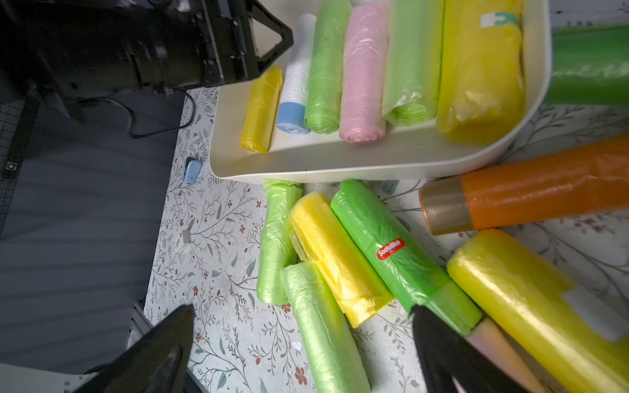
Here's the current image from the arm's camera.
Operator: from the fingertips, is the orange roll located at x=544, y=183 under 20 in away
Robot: Yep
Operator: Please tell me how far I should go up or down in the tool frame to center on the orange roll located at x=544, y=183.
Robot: Up: 1.2 in
